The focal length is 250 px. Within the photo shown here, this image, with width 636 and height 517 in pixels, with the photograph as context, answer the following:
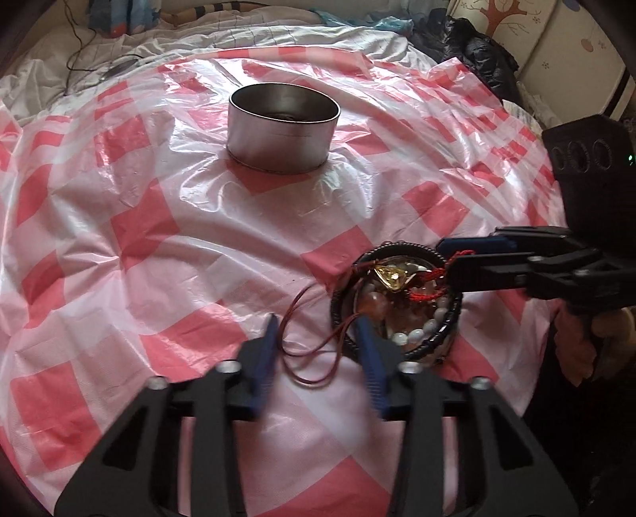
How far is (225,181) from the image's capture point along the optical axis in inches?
6.71

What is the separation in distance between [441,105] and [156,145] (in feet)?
1.633

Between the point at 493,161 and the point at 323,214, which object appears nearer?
the point at 323,214

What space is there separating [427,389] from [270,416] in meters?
0.068

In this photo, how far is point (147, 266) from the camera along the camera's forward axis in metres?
0.131

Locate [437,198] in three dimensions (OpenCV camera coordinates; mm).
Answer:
(119, -60, 214)

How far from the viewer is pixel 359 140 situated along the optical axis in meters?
0.240

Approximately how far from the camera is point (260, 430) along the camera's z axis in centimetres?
8.5

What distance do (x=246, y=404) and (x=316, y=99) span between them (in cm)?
25.2

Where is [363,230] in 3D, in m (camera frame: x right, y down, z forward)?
(0.035, -0.021, 0.180)

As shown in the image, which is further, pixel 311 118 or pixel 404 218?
pixel 311 118

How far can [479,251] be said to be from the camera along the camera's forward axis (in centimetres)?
13.3

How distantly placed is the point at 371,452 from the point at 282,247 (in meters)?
0.130

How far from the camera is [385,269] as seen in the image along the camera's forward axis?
0.143 m

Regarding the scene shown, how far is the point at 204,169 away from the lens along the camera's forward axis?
0.170m

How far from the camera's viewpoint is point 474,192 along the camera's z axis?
22.6cm
